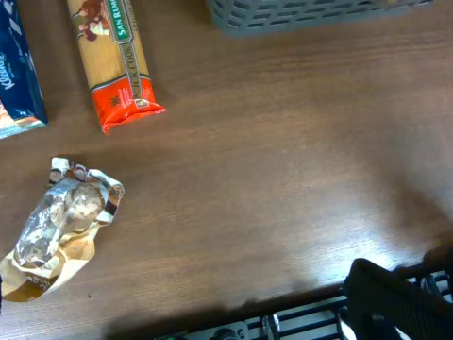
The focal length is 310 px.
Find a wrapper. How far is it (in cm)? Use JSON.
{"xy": [104, 24], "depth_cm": 40.4}
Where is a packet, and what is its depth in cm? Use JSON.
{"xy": [76, 207], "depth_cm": 36.3}
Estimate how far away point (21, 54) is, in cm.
38.9
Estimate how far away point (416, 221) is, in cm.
45.4
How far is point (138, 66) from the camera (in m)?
0.41
